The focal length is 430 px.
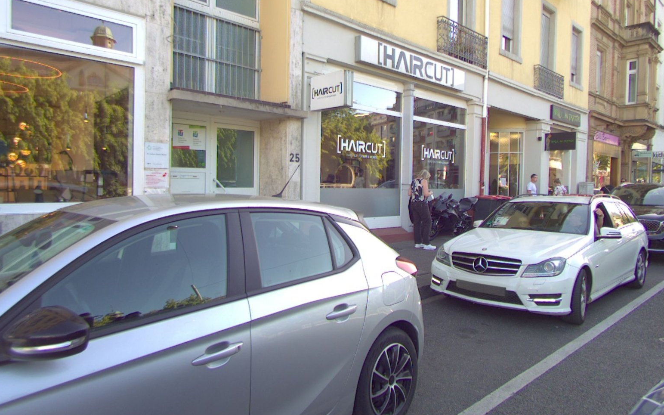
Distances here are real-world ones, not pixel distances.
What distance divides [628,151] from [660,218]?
16.8 metres

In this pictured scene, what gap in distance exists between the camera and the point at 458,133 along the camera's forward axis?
39.8 ft

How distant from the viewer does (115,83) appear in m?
6.94

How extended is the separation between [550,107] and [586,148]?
414cm

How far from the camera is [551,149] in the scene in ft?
51.9

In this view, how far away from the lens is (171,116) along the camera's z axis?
608 cm

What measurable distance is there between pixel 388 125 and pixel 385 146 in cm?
84

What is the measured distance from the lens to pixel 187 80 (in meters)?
6.32

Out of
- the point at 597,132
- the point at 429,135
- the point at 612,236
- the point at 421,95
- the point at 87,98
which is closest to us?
the point at 612,236

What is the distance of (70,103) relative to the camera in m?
9.38

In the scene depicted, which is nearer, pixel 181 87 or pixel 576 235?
pixel 576 235

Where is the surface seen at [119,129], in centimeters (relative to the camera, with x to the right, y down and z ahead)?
(-352, -123, 685)

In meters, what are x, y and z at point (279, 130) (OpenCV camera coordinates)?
(-0.99, -1.39, 7.87)

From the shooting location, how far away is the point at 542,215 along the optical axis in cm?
657

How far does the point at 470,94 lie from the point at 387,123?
3159 millimetres

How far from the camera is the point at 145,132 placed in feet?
19.3

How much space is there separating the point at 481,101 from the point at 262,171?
715 centimetres

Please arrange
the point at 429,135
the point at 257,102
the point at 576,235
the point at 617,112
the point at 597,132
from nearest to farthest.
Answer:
the point at 576,235, the point at 257,102, the point at 429,135, the point at 597,132, the point at 617,112

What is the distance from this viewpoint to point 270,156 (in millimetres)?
7977

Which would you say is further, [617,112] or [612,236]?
[617,112]

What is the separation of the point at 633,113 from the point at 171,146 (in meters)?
22.9

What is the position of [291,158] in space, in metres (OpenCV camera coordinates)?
(-0.75, -0.85, 7.65)

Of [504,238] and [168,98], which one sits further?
[168,98]
